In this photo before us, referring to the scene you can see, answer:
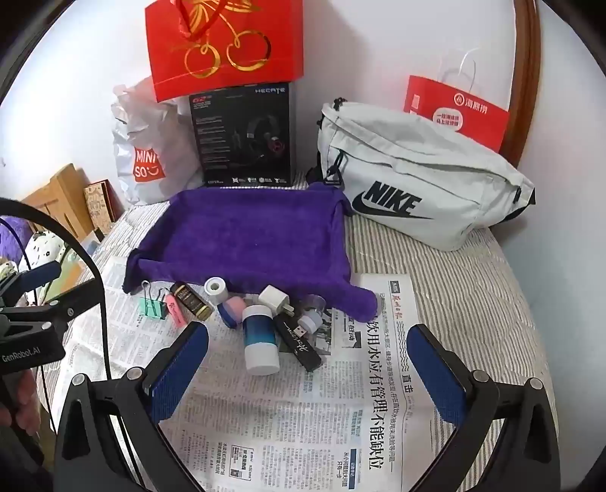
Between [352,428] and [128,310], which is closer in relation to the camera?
[352,428]

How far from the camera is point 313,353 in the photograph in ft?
0.794

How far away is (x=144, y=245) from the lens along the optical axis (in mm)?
320

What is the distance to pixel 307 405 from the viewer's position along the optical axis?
200mm

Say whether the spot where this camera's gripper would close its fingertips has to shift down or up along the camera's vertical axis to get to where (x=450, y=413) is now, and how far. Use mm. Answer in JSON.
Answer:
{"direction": "down", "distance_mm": 19}

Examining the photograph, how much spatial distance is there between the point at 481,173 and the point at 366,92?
1.000 ft

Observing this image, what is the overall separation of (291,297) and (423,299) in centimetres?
18.7

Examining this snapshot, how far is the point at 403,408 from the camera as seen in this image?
193 millimetres

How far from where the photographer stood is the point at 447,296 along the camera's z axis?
30.1 cm

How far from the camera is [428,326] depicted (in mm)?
269

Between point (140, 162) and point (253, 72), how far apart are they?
0.974 ft

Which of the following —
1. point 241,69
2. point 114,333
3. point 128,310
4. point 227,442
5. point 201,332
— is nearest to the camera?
point 201,332

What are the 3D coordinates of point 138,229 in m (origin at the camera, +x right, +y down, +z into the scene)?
(-0.369, -0.061, 0.405)

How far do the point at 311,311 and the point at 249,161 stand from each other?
0.350 meters

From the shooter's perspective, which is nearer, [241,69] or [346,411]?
[346,411]

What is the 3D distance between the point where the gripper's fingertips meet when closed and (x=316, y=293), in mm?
155

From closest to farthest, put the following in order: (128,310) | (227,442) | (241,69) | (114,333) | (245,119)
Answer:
(227,442)
(114,333)
(128,310)
(241,69)
(245,119)

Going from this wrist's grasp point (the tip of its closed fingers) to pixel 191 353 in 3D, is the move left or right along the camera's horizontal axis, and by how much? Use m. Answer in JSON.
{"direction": "left", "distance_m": 0.052}

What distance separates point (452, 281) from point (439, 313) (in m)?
0.072

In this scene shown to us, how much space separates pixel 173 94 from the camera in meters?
0.326

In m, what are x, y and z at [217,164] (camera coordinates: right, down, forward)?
(-0.203, -0.208, 0.461)

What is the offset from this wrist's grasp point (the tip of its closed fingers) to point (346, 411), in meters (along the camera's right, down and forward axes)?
(0.037, 0.117, 0.064)

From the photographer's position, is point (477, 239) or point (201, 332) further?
point (477, 239)

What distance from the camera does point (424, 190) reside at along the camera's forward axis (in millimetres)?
317

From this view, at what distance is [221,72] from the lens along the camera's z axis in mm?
301

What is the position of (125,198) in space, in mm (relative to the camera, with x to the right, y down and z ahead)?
(-477, -156, 454)
